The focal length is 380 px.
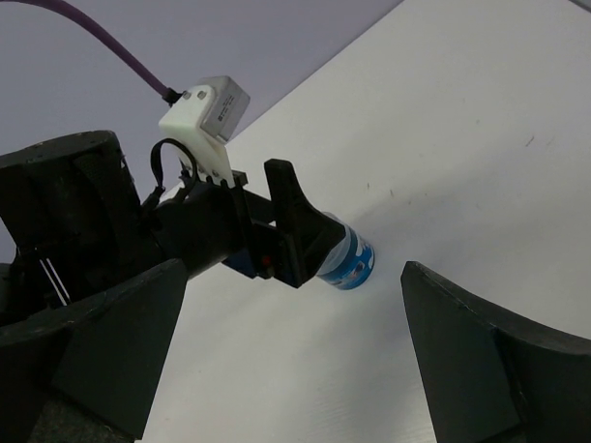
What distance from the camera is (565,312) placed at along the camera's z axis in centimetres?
28.5

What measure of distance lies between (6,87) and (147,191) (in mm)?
287

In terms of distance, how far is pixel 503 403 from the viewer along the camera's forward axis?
0.235ft

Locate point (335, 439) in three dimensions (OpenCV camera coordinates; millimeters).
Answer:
(37, 206, 354)

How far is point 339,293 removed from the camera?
425 millimetres

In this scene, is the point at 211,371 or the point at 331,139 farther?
the point at 331,139

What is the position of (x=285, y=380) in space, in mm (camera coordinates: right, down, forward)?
(-11, 176, 419)

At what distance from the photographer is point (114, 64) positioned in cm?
60.1

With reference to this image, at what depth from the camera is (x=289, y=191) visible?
26.7 centimetres

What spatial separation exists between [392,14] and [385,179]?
1.030ft

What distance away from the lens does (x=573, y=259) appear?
297 millimetres

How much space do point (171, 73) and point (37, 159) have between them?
1.596 feet

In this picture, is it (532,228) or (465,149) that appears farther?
(465,149)

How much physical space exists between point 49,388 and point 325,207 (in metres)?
0.436

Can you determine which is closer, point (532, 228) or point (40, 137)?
point (532, 228)

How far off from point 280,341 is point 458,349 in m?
0.375

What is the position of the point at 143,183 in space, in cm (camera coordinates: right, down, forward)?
(-31.2, -7.9, 78.6)

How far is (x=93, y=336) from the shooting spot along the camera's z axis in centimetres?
8.9

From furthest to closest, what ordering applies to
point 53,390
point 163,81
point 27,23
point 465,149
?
point 163,81, point 27,23, point 465,149, point 53,390

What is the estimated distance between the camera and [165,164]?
0.762 m

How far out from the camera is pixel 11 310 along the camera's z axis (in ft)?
0.664

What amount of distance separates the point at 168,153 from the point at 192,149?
1.706 ft

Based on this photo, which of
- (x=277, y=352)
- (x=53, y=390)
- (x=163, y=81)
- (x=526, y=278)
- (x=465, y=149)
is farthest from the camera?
(x=163, y=81)
